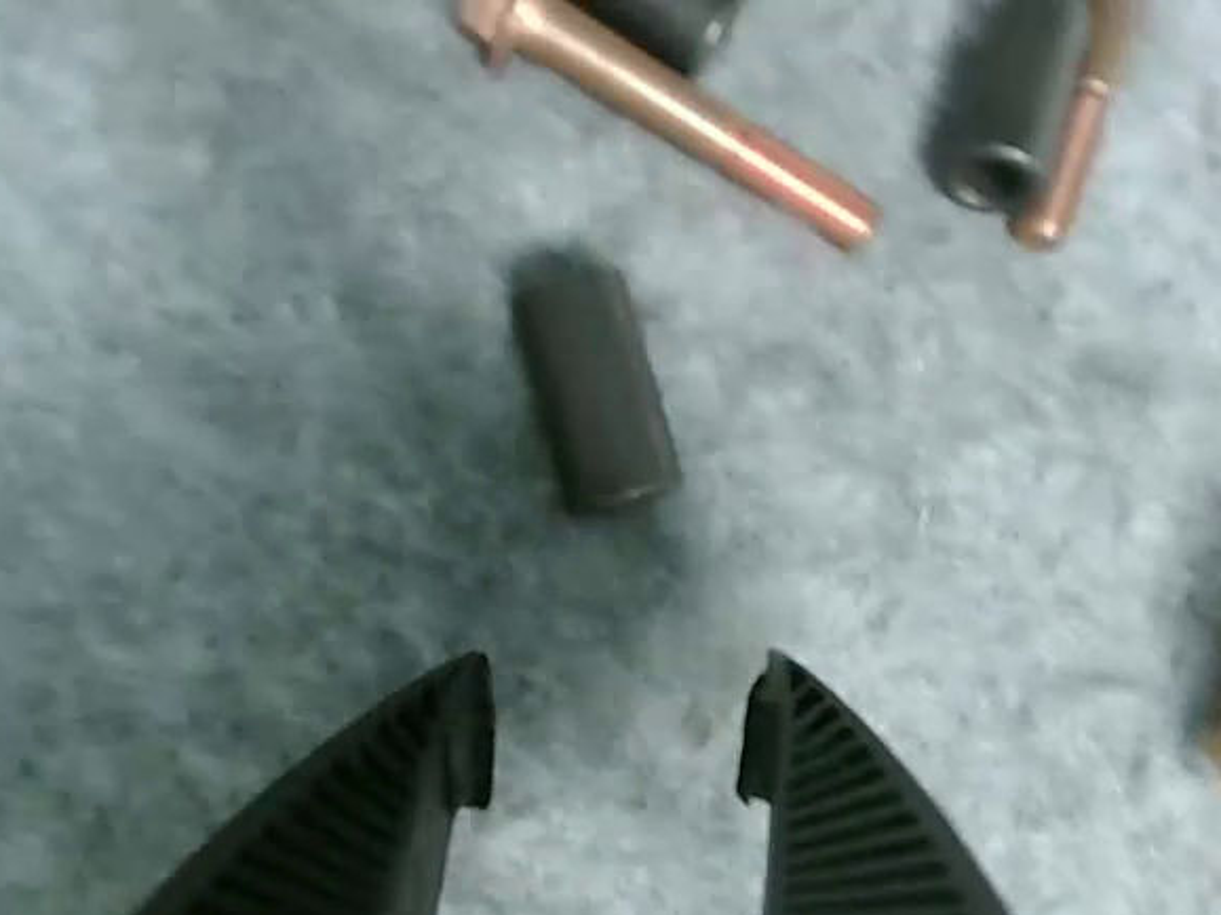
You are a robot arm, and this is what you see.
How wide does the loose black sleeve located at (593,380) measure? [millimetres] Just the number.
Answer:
18
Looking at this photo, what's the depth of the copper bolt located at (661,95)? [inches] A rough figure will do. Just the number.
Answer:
6
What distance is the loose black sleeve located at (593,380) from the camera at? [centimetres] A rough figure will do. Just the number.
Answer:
14
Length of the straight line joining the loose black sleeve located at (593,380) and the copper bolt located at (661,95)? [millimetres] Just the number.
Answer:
47
